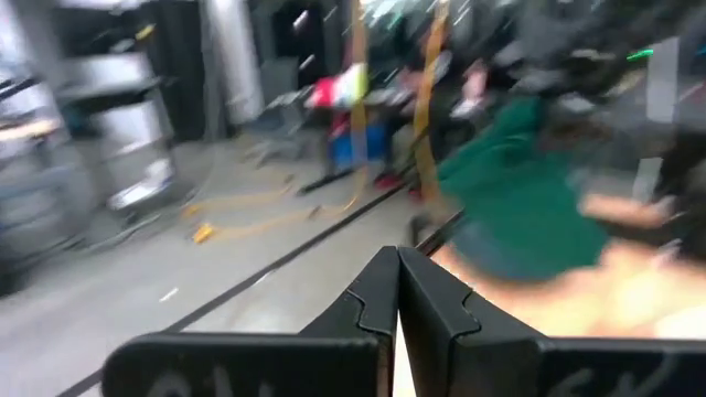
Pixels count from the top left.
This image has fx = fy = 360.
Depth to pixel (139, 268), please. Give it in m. Seen from the camera, pixel (139, 268) lies at a depth of 2.147 m.
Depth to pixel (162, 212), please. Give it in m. Seen from the camera, pixel (162, 212) lies at a depth of 2.828 m.
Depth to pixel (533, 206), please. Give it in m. Seen from the camera, pixel (533, 206) lies at a depth of 0.421 m.
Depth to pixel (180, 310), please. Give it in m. Seen from the camera, pixel (180, 310) lies at a depth of 1.783 m.
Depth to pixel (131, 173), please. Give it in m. Seen from the camera, pixel (131, 173) lies at a depth of 3.054 m.
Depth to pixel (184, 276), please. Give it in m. Seen from the camera, pixel (184, 276) lies at a depth of 2.044 m.
